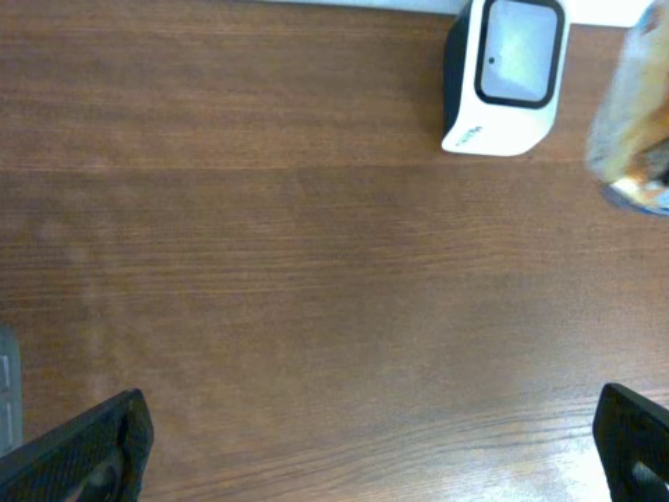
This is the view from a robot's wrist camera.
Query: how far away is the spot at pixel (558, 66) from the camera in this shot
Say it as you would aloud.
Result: three hundred sixty-six millimetres
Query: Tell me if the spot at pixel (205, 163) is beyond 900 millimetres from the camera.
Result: no
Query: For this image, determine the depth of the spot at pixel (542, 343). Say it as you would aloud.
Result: four hundred twenty-four millimetres
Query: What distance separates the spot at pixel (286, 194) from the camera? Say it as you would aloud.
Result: three hundred ninety-nine millimetres
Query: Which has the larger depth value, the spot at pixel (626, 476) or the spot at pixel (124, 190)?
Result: the spot at pixel (124, 190)
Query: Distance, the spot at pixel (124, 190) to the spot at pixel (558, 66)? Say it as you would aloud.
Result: three hundred seventy-three millimetres
